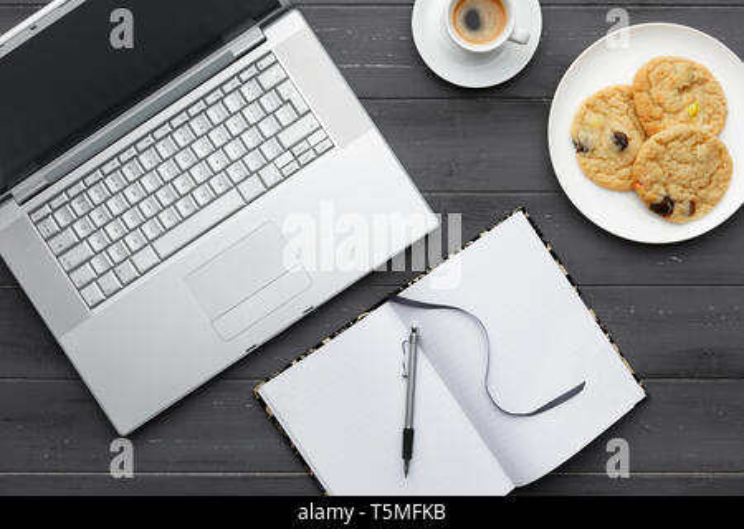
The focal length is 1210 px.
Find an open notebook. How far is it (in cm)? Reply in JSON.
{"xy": [457, 384], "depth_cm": 114.5}
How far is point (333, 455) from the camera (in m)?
1.140
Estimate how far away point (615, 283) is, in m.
1.158
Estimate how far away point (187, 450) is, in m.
1.163
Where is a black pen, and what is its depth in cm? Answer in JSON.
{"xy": [410, 399], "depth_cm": 112.9}
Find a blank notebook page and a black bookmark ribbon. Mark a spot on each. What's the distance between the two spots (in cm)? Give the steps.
Blank notebook page: pixel (372, 412), depth: about 114.1 cm
Black bookmark ribbon: pixel (488, 357), depth: about 114.2 cm
Difference in the image plane: about 12.1 cm
Depth difference = 114.2 - 114.1 = 0.1 cm
Straight-line distance = sqrt(difference in the image plane^2 + depth difference^2) = sqrt(12.1^2 + 0.1^2) = 12.1 cm
